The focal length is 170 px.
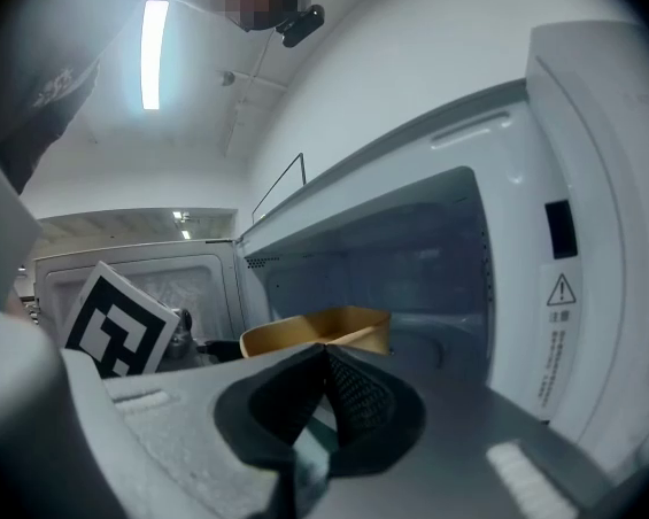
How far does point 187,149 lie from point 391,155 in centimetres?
349.3

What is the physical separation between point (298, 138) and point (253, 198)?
1374 millimetres

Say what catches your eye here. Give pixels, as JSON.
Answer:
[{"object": "container", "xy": [319, 331]}]

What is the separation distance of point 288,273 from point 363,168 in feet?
0.93

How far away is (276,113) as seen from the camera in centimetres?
172.1

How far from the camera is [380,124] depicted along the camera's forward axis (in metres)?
0.74

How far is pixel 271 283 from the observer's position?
32.1cm

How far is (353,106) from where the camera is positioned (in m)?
0.86

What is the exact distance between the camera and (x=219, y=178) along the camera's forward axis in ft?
8.27

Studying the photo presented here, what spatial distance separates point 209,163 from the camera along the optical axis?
241.0 cm

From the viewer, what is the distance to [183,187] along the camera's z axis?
2.16m

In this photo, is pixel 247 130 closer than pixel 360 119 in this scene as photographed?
No

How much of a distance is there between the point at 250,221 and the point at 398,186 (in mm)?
3064

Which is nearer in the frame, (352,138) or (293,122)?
(352,138)

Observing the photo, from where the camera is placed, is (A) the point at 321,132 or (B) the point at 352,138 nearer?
(B) the point at 352,138

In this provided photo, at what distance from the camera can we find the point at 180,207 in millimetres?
2147

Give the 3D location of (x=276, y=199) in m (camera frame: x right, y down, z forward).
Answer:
(-0.401, -0.500, 1.369)

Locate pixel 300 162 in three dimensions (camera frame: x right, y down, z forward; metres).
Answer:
(-0.206, -0.823, 1.351)
